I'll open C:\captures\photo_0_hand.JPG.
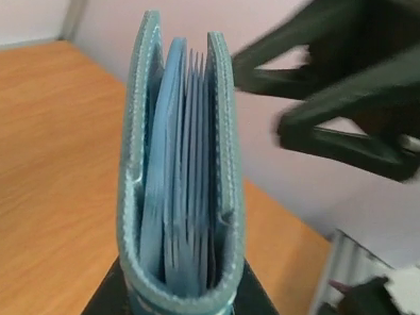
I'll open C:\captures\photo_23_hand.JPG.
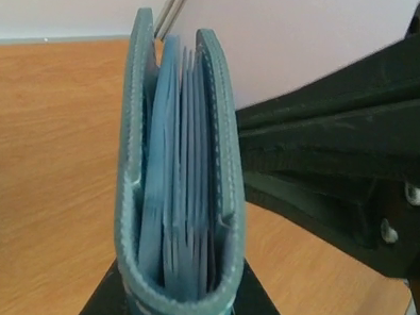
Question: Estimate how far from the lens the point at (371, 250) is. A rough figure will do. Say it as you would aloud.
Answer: fourteen centimetres

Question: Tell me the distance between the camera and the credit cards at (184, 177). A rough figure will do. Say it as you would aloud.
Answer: seven centimetres

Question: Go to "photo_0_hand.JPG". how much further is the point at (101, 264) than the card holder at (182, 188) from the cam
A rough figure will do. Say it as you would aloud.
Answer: forty-five centimetres

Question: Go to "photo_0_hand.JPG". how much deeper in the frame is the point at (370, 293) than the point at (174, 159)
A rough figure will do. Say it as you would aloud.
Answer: forty-three centimetres

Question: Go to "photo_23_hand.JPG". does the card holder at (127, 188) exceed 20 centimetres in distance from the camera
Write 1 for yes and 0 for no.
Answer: 0

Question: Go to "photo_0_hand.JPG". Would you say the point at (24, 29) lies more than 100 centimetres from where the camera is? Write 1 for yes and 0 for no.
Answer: 0

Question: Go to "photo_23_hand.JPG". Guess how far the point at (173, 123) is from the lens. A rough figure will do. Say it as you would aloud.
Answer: eight centimetres

